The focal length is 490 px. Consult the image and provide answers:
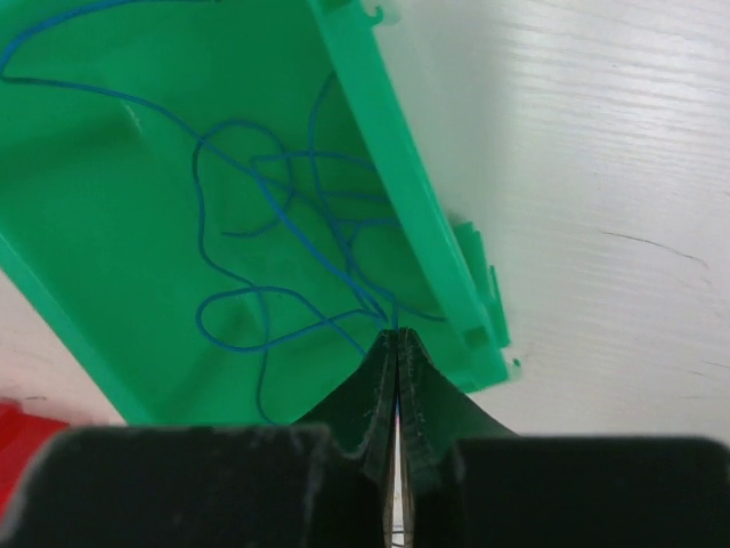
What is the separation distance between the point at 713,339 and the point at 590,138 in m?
0.115

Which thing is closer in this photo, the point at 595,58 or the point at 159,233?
the point at 595,58

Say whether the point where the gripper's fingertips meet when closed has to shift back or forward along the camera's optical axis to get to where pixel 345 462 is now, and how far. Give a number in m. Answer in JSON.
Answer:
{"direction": "back", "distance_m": 0.109}

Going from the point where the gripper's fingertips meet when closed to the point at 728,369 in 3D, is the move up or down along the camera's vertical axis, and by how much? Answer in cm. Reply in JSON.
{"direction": "down", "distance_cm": 2.8}

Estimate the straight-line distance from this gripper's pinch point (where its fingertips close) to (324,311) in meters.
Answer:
0.082

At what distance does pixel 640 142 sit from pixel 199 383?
203 mm

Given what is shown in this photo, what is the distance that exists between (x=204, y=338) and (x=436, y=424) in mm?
164

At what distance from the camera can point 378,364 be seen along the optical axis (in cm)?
10.9

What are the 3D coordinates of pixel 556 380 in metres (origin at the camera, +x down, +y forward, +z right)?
(0.052, 0.234, 0.093)

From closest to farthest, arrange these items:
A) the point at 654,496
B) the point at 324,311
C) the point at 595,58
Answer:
the point at 654,496
the point at 595,58
the point at 324,311

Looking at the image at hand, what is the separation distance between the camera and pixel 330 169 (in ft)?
0.647

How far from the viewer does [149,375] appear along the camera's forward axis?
189 mm

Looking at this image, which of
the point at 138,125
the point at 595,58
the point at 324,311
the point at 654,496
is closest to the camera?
the point at 654,496

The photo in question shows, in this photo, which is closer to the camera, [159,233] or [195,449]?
[195,449]

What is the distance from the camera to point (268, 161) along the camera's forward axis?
0.655 ft

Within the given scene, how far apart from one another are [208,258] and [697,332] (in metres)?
0.225

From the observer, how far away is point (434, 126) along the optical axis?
19.2 cm

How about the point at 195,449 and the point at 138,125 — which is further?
the point at 138,125

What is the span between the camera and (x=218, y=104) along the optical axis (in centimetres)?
19.3

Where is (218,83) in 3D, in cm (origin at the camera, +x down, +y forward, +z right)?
(-7.2, 19.0, -5.6)

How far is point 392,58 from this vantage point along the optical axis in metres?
0.184

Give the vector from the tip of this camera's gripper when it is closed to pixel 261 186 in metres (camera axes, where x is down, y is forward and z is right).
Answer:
(-0.053, 0.052, -0.050)

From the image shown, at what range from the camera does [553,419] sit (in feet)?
0.800

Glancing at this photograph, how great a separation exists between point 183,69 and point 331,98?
2.25 inches

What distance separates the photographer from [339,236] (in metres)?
0.210

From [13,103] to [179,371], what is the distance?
10.8 centimetres

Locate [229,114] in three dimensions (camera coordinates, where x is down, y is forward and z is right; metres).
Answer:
(-0.062, 0.194, -0.053)
